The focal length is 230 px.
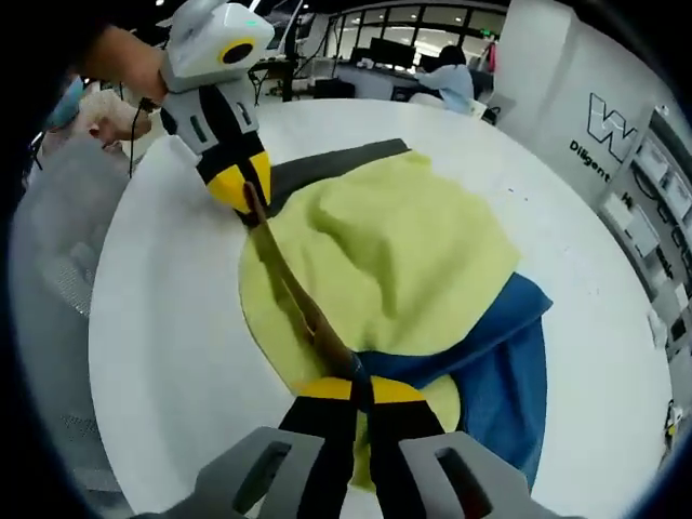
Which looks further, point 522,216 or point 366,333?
point 522,216

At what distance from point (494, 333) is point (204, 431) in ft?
0.613

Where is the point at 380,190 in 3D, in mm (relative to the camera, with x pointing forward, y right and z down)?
(197, 19, -71)

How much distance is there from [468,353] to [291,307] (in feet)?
0.369

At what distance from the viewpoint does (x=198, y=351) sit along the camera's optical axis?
0.367ft

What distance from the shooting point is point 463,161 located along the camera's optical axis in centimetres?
33.5

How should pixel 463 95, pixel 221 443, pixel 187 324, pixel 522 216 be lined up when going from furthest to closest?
pixel 463 95 > pixel 522 216 > pixel 187 324 > pixel 221 443

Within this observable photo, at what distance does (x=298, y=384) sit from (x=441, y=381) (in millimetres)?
83

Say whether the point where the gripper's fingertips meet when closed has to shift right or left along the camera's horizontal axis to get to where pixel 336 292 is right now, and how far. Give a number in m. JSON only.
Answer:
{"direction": "left", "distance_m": 0.025}

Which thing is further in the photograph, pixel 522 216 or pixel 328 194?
pixel 522 216

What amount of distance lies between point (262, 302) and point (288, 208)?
0.091 metres

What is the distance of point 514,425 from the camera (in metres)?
0.100

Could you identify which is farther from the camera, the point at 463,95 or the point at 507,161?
the point at 463,95

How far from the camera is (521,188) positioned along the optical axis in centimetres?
33.5

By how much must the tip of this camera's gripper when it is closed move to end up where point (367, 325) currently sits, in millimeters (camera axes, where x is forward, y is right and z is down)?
(7, -6, -22)

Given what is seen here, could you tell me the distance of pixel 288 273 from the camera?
14.6cm

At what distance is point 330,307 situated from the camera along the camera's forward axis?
0.138m

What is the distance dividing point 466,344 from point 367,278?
0.251 ft

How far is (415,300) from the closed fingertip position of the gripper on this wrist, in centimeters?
4.4

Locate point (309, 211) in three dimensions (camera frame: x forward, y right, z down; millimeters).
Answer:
(184, -41, -49)

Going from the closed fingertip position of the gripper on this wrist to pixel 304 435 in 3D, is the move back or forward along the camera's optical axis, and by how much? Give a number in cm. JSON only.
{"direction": "back", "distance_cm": 7.2}

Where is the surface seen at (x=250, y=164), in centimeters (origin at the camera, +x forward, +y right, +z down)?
(16.1, -9.0, -8.8)

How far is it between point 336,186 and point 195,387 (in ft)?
0.621

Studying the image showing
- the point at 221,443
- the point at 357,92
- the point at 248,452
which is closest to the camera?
the point at 248,452

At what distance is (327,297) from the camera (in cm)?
14.1

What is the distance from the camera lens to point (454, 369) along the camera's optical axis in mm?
117

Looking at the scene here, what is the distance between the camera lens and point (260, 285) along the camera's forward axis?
14.6 cm
